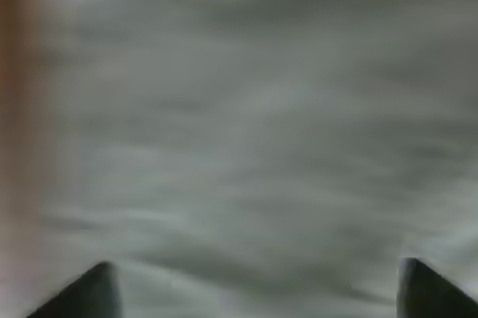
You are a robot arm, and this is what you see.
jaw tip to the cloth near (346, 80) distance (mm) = 123
